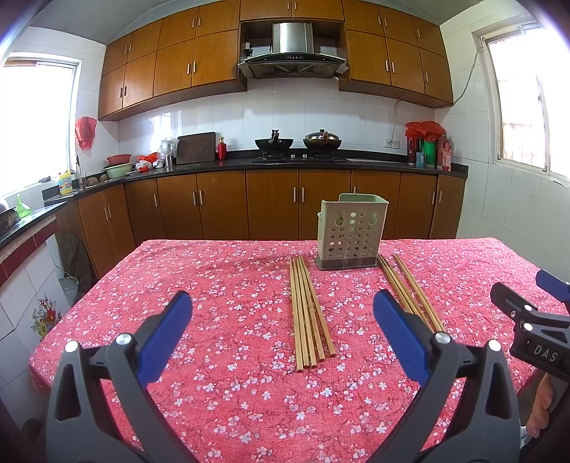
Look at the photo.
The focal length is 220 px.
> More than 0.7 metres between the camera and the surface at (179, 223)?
yes
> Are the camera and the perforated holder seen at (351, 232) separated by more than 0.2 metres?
yes
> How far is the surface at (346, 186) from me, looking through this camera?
1.53 metres or so.
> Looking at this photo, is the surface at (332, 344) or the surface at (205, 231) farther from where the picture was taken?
Farther: the surface at (205, 231)
